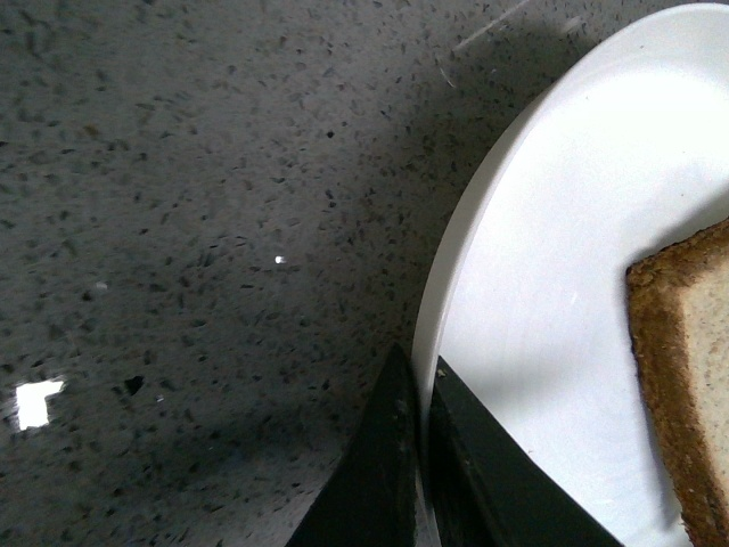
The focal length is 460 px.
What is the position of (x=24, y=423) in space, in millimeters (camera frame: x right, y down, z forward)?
(-64, 27, 85)

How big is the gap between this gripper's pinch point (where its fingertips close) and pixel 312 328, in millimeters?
26

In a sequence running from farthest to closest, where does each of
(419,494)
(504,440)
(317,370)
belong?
(317,370) → (419,494) → (504,440)

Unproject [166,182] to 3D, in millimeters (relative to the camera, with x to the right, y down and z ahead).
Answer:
(-42, -20, 96)

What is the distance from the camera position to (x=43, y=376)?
0.284 ft

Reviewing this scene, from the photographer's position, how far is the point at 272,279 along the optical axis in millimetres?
108

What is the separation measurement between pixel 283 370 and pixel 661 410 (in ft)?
0.386

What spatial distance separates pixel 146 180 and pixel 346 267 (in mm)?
50

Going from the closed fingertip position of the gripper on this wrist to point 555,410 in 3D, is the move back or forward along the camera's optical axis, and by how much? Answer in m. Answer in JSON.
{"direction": "forward", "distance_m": 0.023}

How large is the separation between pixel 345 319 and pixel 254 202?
0.121 ft

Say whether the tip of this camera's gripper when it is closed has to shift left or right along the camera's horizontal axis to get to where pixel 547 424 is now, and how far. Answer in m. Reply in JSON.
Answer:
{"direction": "right", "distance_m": 0.040}

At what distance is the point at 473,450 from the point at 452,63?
4.28 inches

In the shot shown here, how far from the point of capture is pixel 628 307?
0.451 feet

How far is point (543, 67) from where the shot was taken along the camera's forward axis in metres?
0.150

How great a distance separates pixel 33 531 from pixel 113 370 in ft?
0.107

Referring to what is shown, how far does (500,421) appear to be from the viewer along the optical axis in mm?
116

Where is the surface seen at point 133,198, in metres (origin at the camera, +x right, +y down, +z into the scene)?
(-0.047, -0.017, 0.093)

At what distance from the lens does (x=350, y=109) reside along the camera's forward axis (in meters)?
0.116

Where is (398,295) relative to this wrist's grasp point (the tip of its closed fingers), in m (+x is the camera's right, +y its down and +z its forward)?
(-0.001, -0.014, 0.022)

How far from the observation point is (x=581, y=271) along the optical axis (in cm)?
12.7

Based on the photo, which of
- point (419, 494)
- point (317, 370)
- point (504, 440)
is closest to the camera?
point (504, 440)

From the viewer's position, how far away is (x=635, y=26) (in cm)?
9.9

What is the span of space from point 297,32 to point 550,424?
0.396ft

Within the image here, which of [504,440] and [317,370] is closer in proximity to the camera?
[504,440]

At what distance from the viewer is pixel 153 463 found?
9.6cm

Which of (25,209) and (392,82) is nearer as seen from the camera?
(25,209)

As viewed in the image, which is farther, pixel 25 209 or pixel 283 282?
pixel 283 282
